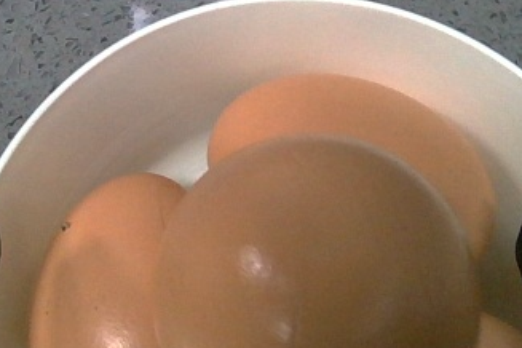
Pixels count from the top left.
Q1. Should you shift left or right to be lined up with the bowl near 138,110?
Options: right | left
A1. left

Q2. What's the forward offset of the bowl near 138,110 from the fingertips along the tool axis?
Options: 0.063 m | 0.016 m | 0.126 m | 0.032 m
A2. 0.032 m

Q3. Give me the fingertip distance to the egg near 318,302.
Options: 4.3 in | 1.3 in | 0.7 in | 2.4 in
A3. 1.3 in

